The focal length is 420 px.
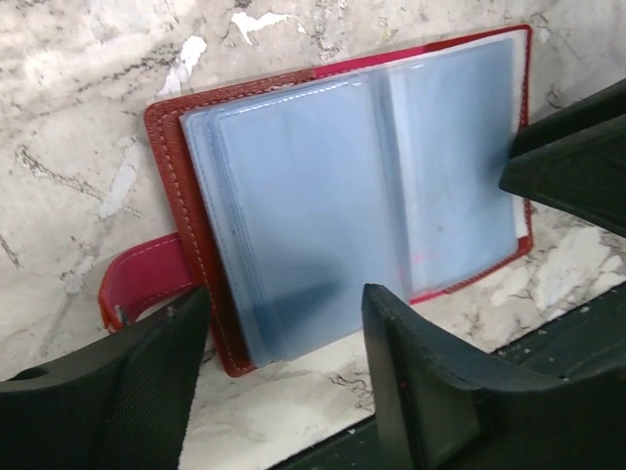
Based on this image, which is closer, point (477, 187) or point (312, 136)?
point (312, 136)

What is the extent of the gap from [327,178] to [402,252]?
4.7 cm

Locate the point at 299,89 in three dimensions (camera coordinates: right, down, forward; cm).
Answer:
(-0.4, -4.8, 14.0)

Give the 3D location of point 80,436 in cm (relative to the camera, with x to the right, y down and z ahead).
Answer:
(-3.4, 3.0, 6.1)

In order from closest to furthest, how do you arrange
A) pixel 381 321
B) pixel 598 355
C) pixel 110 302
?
pixel 381 321 < pixel 110 302 < pixel 598 355

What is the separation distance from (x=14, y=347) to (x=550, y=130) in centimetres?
21.2

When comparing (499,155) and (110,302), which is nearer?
(110,302)

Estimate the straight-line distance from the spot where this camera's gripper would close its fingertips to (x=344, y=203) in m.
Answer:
0.039

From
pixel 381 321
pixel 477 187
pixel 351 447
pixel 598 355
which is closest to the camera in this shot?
pixel 381 321

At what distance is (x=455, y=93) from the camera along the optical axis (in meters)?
0.165

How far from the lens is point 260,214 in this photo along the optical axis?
143 millimetres

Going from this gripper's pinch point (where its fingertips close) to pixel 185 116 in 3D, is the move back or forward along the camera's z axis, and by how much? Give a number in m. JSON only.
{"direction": "back", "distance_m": 0.020}

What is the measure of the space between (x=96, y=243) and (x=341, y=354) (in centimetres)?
11.0

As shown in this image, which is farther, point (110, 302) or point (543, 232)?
point (543, 232)

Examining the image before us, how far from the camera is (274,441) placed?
0.604 feet

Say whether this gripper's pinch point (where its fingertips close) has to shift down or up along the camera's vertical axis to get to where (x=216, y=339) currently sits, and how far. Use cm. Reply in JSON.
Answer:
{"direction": "down", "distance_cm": 1.8}

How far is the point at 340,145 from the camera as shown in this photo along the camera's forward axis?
0.150 m

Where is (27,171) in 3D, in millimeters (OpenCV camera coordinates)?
(-83, -18, 121)

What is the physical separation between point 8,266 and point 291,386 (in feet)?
0.373

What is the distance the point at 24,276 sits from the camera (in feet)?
0.418

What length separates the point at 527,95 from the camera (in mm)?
188

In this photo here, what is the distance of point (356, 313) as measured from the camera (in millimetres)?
170

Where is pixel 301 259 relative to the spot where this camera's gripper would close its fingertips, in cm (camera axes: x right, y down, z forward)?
(0.6, -1.1, 0.5)

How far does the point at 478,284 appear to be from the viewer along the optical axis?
21.0 centimetres

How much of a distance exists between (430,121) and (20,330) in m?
0.159

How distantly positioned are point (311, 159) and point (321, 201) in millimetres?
15

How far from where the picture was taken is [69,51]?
0.385 feet
